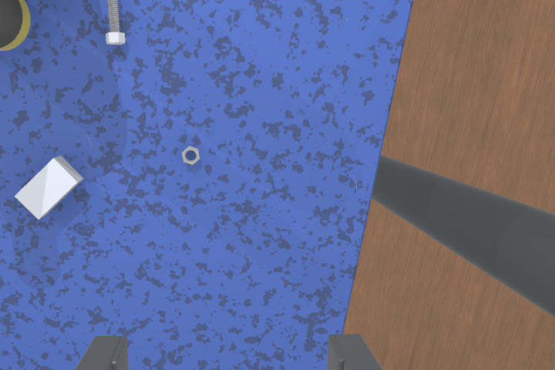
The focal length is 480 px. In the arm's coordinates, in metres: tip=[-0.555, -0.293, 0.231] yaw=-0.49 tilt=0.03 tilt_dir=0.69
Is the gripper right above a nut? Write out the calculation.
Nut: pixel (190, 161)
Spot straight below the gripper: (223, 200)
Gap right in the picture ~ -0.025 m
Gap up in the picture ~ 0.033 m
Picture right, in the arm's axes = (cos(yaw), sin(yaw)) = (cos(-0.49), sin(-0.49)) = (0.882, -0.471)
Picture up, in the arm's axes = (-sin(yaw), cos(yaw)) = (0.471, 0.882)
Move = gap right * picture right + gap up * picture up = -0.025 * (0.882, -0.471) + 0.033 * (0.471, 0.882) = (-0.007, 0.041) m
New position = tip + move = (-0.555, -0.293) + (-0.007, 0.041) = (-0.562, -0.252) m
Length of the move = sqrt((-0.007)**2 + 0.041**2) = 0.042 m
Lined up (within 0.02 m)? 0.042 >= 0.02, so no
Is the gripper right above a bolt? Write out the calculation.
Bolt: pixel (114, 25)
Spot straight below the gripper: (223, 200)
Gap right in the picture ~ -0.079 m
Gap up in the picture ~ 0.136 m
Picture right, in the arm's axes = (cos(yaw), sin(yaw)) = (cos(-0.49), sin(-0.49)) = (0.882, -0.471)
Picture up, in the arm's axes = (-sin(yaw), cos(yaw)) = (0.471, 0.882)
Move = gap right * picture right + gap up * picture up = -0.079 * (0.882, -0.471) + 0.136 * (0.471, 0.882) = (-0.006, 0.157) m
New position = tip + move = (-0.555, -0.293) + (-0.006, 0.157) = (-0.561, -0.136) m
Length of the move = sqrt((-0.006)**2 + 0.157**2) = 0.157 m
Lined up (within 0.02 m)? 0.157 >= 0.02, so no
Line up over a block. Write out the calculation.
Block: pixel (48, 186)
Spot straight below the gripper: (223, 200)
Gap right in the picture ~ -0.134 m
Gap up in the picture ~ 0.015 m
Picture right, in the arm's axes = (cos(yaw), sin(yaw)) = (cos(-0.49), sin(-0.49)) = (0.882, -0.471)
Picture up, in the arm's axes = (-sin(yaw), cos(yaw)) = (0.471, 0.882)
Move = gap right * picture right + gap up * picture up = -0.134 * (0.882, -0.471) + 0.015 * (0.471, 0.882) = (-0.111, 0.076) m
New position = tip + move = (-0.555, -0.293) + (-0.111, 0.076) = (-0.666, -0.217) m
Length of the move = sqrt((-0.111)**2 + 0.076**2) = 0.135 m
Lined up before the move (within 0.02 m)? 0.135 >= 0.02, so no
